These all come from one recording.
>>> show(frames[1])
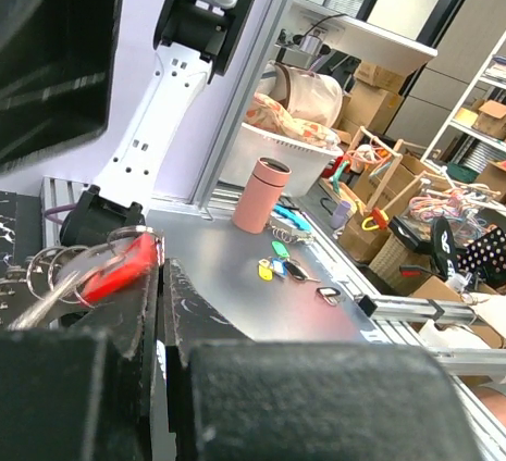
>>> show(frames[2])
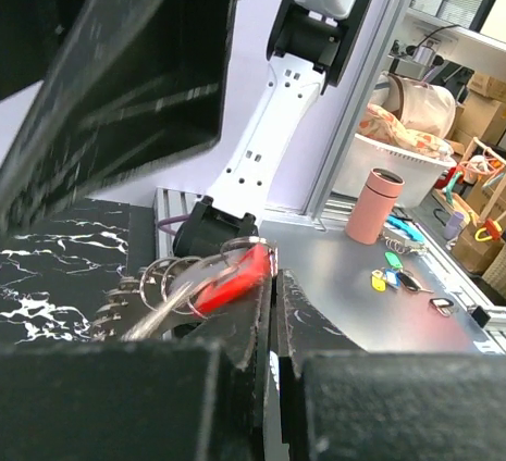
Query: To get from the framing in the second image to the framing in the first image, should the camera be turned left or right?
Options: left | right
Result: right
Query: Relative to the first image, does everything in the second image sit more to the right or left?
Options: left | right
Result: right
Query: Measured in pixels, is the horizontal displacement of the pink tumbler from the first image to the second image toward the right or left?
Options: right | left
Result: right
